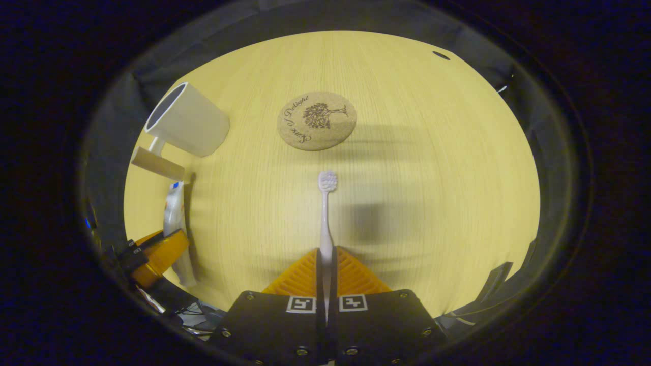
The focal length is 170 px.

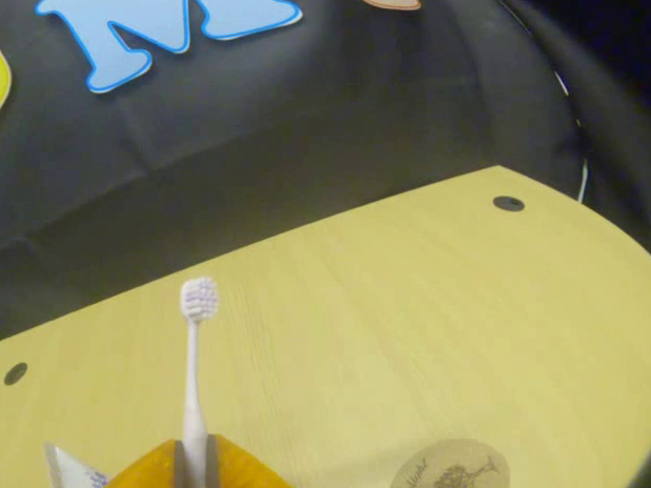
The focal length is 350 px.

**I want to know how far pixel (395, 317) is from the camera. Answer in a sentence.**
The camera is 347 millimetres from pixel (395, 317).

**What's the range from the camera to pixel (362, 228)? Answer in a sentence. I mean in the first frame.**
The camera is 162 millimetres from pixel (362, 228).

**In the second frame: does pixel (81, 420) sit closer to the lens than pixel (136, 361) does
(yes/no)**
Yes.

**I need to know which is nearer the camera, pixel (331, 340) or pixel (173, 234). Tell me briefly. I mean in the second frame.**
Pixel (331, 340), by the look of it.

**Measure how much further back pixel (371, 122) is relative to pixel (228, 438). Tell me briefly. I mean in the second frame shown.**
About 343 millimetres further away.

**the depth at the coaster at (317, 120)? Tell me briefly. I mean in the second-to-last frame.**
182 millimetres from the camera.

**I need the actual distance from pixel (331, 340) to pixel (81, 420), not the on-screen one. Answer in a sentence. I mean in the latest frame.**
It's about 307 millimetres.

